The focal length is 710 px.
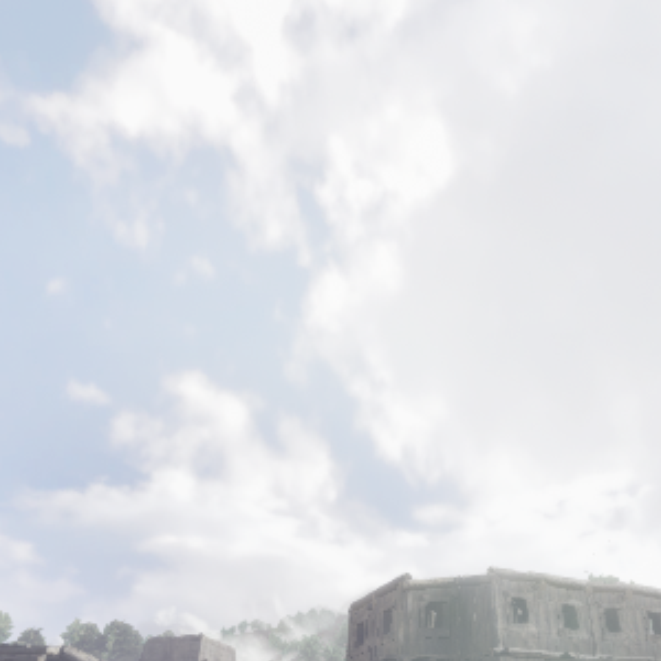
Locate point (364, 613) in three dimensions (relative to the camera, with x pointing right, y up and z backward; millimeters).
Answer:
(1460, -11654, -26946)

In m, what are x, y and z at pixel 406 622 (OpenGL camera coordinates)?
(2.77, -10.71, -23.76)

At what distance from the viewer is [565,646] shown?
909 inches

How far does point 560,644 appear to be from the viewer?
2307cm

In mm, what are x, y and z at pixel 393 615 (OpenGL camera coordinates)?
(2370, -10762, -24522)

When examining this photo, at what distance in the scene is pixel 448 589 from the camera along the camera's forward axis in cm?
2527

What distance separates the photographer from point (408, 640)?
922 inches

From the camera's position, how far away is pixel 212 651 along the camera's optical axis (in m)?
50.4

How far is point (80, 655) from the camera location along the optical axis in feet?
125

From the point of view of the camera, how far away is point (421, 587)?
24804 millimetres

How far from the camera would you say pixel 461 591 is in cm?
2512

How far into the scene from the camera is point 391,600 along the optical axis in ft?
82.7
